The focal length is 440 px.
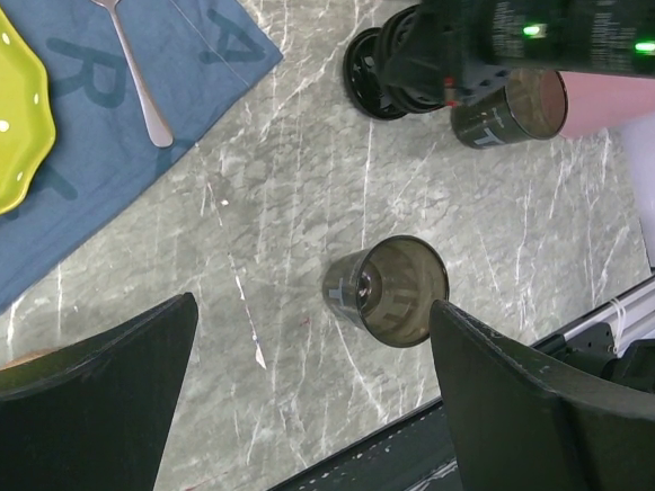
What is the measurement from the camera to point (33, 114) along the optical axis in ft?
1.036

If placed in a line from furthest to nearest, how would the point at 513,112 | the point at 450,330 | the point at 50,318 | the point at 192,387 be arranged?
the point at 513,112
the point at 192,387
the point at 50,318
the point at 450,330

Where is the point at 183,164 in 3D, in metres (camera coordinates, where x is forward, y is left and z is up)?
(0.374, 0.122, 0.068)

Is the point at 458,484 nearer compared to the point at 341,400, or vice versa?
the point at 341,400

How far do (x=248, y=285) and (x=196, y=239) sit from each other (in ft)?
0.197

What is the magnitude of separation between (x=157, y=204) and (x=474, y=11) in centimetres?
27.0

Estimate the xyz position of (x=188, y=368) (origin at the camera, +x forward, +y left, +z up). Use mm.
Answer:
(365, 116, -103)

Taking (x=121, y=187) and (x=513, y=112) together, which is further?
(x=513, y=112)

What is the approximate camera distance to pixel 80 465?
0.267ft

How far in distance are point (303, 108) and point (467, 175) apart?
20.8 centimetres

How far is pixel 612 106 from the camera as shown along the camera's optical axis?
1.676ft

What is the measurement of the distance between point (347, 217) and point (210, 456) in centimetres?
24.8

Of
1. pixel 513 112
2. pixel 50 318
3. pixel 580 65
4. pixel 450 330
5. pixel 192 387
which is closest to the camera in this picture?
pixel 450 330

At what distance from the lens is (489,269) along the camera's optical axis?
51.5 centimetres

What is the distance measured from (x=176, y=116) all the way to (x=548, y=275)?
1.546 ft

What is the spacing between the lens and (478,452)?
0.099m

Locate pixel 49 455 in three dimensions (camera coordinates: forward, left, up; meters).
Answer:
(0.072, 0.046, -0.035)

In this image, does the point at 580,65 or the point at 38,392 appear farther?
the point at 580,65

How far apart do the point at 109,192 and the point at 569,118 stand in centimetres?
53.4

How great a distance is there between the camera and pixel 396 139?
469mm

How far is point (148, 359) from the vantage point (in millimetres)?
111

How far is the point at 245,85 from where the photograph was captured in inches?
15.65

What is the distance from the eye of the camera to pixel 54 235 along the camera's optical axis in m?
0.327
